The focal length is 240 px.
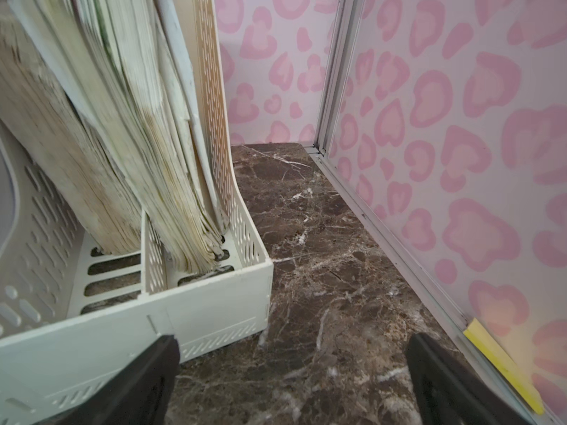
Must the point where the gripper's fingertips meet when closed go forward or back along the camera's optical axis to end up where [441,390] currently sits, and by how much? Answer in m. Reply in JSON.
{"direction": "back", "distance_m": 0.021}

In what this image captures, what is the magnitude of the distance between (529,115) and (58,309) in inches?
18.80

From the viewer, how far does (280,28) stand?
0.444m

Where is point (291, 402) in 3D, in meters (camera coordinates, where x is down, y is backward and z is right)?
(0.140, -0.189, 0.006)

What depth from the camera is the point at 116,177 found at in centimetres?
21.9

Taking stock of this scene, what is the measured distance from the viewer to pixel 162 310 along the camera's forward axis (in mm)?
153

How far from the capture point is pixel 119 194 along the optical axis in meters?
0.227

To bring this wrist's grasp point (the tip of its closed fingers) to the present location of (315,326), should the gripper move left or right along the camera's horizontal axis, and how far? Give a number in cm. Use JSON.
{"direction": "right", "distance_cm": 2.9}

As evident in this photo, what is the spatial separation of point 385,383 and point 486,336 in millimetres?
153

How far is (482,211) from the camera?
0.292 m

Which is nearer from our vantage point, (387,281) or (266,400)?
(266,400)

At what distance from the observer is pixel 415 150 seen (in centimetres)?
37.1

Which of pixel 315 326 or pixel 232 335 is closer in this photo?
pixel 232 335

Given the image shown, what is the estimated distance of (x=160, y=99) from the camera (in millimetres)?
153

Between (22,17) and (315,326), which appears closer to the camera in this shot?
(22,17)

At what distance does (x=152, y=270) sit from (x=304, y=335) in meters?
0.146

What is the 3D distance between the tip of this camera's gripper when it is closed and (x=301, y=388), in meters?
0.132

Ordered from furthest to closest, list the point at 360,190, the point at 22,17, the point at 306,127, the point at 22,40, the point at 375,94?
the point at 306,127, the point at 360,190, the point at 375,94, the point at 22,40, the point at 22,17

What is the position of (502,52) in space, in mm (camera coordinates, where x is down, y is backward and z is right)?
(-164, -255, 242)

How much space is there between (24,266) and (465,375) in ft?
0.855

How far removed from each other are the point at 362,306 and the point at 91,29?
11.45 inches

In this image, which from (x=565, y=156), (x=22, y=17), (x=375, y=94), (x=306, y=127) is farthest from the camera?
(x=306, y=127)

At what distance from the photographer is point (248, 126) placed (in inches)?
20.91

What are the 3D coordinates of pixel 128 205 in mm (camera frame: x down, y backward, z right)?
(-6, -238, -151)

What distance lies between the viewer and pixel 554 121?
0.225 metres

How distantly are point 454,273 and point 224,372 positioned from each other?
0.326 meters

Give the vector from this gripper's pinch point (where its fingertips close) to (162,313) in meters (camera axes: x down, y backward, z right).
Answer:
(0.009, -0.059, -0.081)
